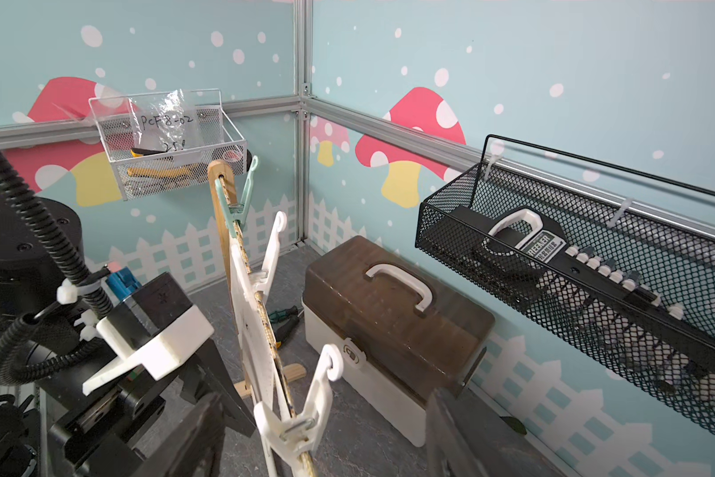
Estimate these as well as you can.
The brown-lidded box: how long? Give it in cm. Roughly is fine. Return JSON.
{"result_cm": 32}
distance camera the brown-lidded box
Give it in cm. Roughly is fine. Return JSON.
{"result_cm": 46}
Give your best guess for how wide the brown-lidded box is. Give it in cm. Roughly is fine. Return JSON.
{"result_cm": 18}
